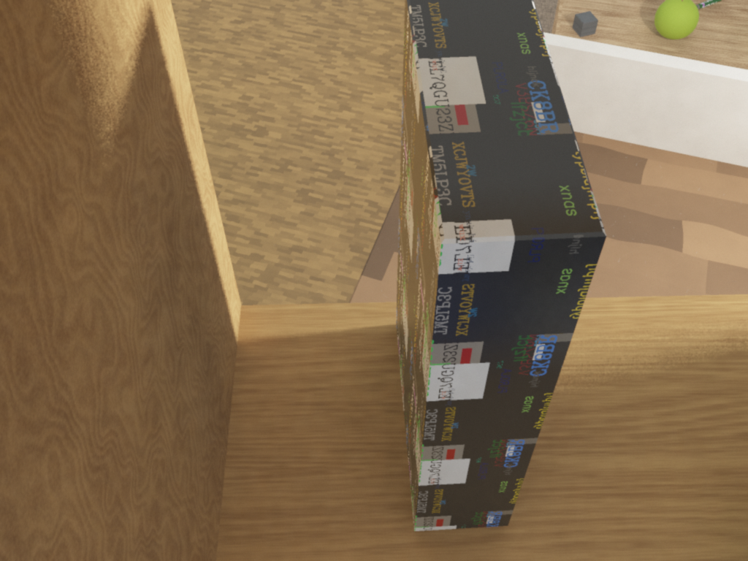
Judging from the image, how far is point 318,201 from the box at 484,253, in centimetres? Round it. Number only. 200
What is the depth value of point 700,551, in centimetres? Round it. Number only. 32
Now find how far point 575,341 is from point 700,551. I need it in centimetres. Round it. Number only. 11
